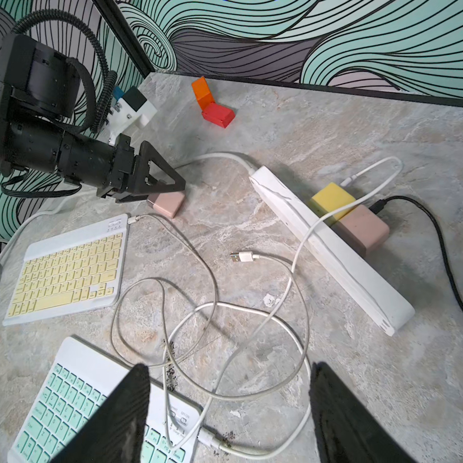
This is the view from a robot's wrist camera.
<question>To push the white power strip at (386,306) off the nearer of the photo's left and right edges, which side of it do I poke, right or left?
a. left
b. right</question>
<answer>a</answer>
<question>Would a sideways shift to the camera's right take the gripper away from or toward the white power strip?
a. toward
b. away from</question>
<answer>a</answer>
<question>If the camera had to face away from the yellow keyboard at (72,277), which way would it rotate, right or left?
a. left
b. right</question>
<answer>b</answer>
